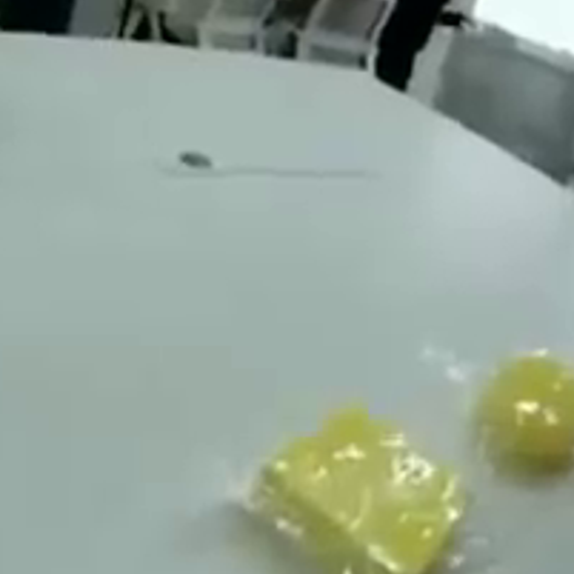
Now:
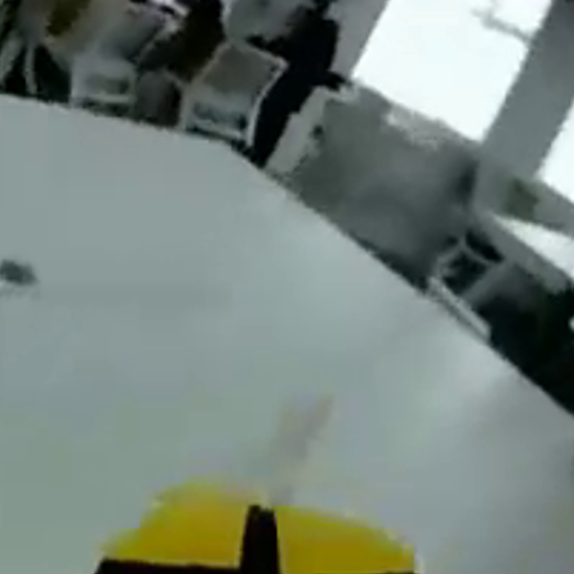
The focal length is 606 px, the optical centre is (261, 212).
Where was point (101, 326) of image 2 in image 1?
[275, 197]
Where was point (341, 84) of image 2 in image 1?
[463, 22]
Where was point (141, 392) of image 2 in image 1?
[317, 241]
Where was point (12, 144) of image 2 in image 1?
[168, 76]
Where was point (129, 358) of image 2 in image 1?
[303, 218]
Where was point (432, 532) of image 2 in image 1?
out of view
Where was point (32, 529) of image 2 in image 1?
[234, 333]
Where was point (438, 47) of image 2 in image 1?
out of view
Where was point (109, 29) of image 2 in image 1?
out of view
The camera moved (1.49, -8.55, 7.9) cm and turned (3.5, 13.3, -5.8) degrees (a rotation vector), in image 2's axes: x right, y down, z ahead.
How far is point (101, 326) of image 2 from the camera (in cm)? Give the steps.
Match in image 1: (275, 197)
Lens distortion: too large to triangulate
Depth by eye ~ 51.9 cm
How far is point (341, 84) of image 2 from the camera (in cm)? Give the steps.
Match in image 1: (463, 22)
Lens distortion: too large to triangulate
Depth by eye ~ 443.3 cm
